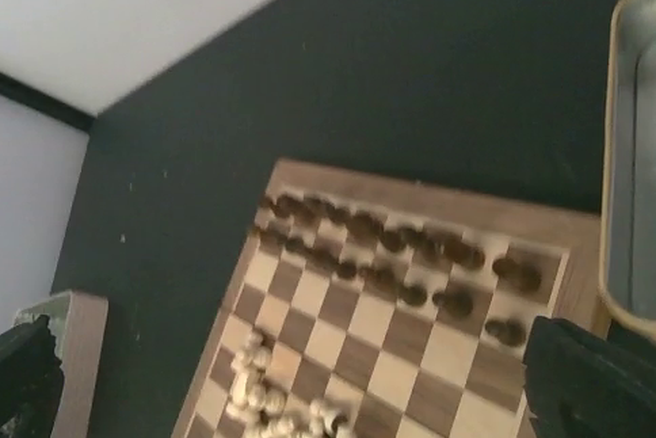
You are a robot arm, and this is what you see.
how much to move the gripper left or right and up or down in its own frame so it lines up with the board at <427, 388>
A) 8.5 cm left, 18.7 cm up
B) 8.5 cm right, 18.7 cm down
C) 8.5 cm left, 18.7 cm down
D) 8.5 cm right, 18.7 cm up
B
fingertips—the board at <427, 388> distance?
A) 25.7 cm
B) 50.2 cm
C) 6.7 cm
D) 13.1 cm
A
